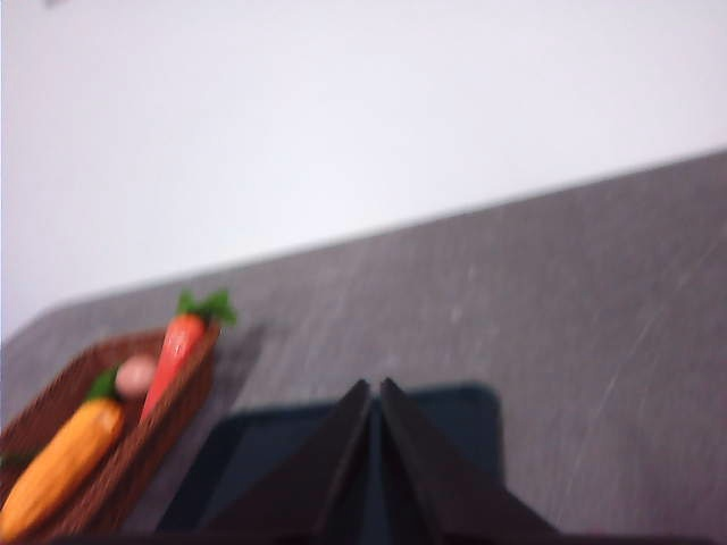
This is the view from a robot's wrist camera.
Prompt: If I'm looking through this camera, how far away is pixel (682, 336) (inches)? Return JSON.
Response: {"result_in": 16.2}

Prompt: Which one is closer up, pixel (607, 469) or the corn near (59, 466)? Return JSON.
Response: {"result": "pixel (607, 469)"}

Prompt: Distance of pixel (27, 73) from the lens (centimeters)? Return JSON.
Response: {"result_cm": 78.4}

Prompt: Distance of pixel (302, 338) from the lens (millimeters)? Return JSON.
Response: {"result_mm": 599}

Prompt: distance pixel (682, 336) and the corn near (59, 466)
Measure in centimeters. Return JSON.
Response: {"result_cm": 54.0}

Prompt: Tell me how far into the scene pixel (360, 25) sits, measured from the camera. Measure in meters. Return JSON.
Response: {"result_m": 0.667}

